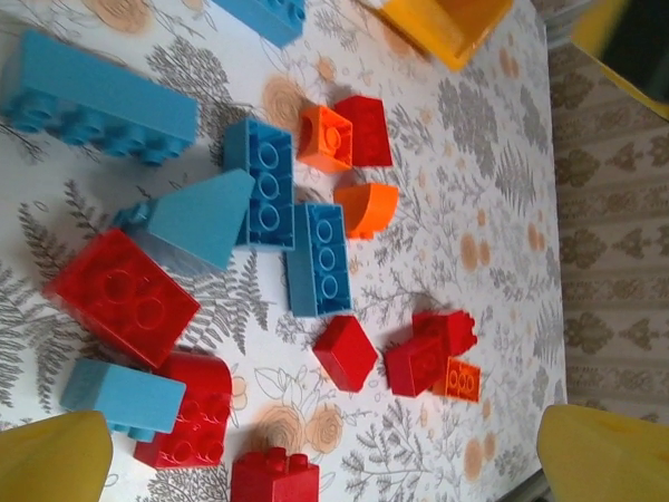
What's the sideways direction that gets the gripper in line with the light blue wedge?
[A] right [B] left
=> [B] left
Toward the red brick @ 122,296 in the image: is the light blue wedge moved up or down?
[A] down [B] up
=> [A] down
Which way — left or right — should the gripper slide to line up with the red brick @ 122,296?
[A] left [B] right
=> [A] left
